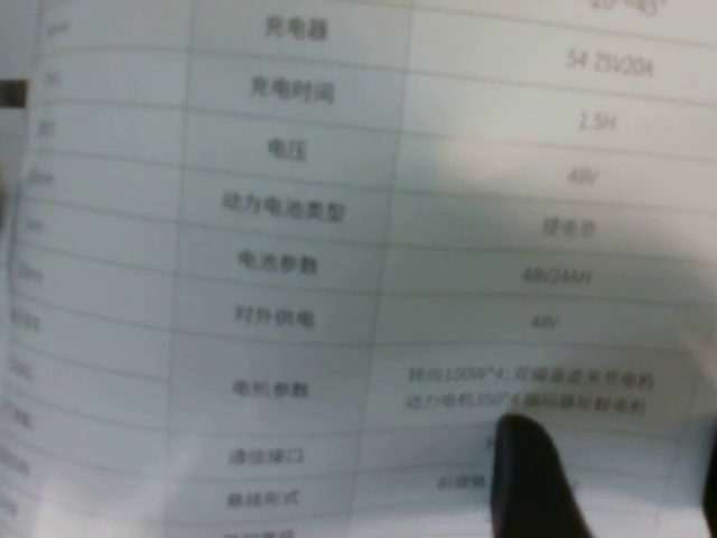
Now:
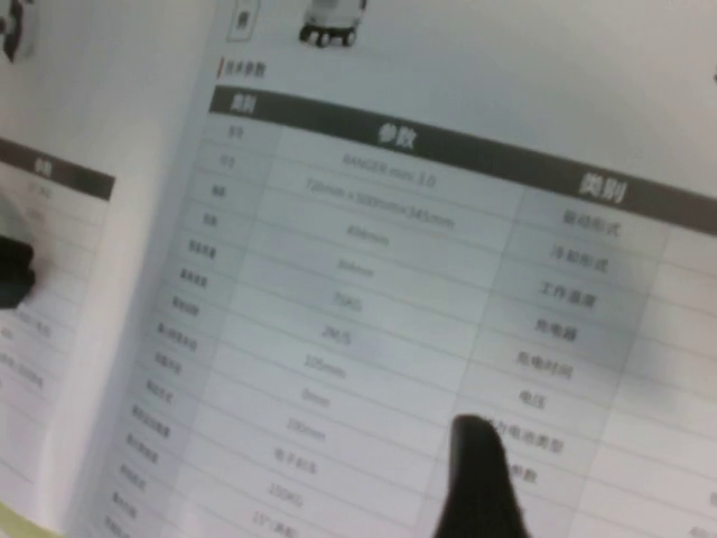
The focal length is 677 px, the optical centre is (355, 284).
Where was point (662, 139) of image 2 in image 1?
out of view
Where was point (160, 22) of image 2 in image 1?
out of view
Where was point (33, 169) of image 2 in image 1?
out of view
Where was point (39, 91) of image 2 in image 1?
out of view
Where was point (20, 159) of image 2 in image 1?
out of view
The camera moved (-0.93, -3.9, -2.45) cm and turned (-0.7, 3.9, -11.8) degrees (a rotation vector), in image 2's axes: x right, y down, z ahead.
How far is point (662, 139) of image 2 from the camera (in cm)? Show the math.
Match in image 1: out of view, so can't triangulate
Depth by eye ≈ 14.3 cm
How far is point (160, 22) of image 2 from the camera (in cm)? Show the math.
Match in image 1: out of view, so can't triangulate
Depth by eye ≈ 19.2 cm
